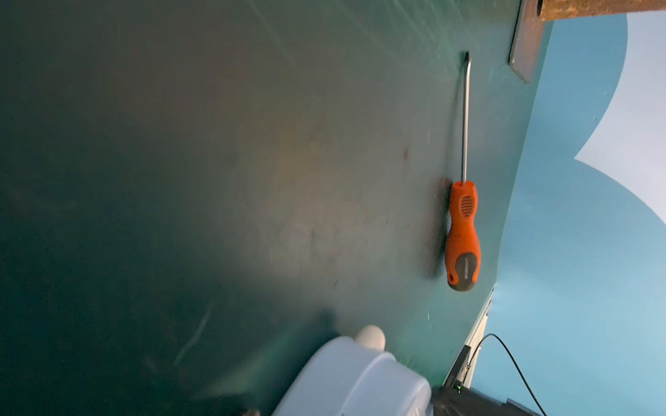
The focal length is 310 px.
What's the depth of the orange-handled screwdriver at pixel (462, 233) in this frame? Roughly is fine. Answer: 21 cm
Work out how much farther the surface at (649, 39) lies from the camera than the tabletop at pixel (150, 174) does. Roughly is fine. Answer: 35 cm
Tell me how far into the scene the surface at (548, 72) sits, measured from the camera. Roughly is fine. Answer: 47 cm
Range to the surface at (358, 37)? Roughly is fine. Answer: 10 cm
Please tell me the depth of the surface at (106, 109) as seen from the camera. Roughly is fine. Answer: 5 cm
